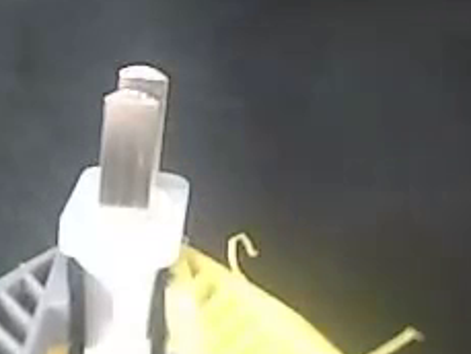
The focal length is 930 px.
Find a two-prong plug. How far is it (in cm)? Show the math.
Pixel: (126, 223)
Opposite edges: (59, 251), (156, 278)
Size in pixels = sqrt((156 - 59)**2 + (278 - 251)**2) = 101 px
Actual size ~ 1.3 cm
Depth = focal length * actual size / size in pixels = 930 * 1.3 / 101 = 12.0 cm
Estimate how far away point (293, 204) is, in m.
0.170
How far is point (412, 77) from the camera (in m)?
0.163
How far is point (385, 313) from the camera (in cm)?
17.7
